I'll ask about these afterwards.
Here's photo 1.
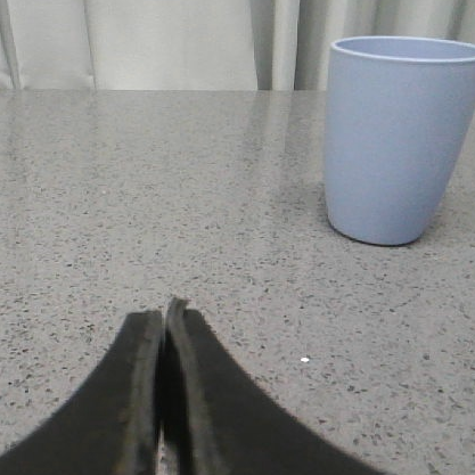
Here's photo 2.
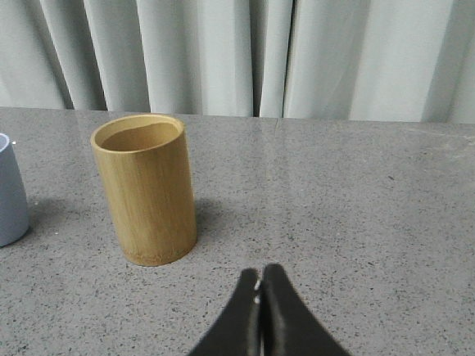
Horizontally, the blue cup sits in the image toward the left.
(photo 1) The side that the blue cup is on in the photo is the right.
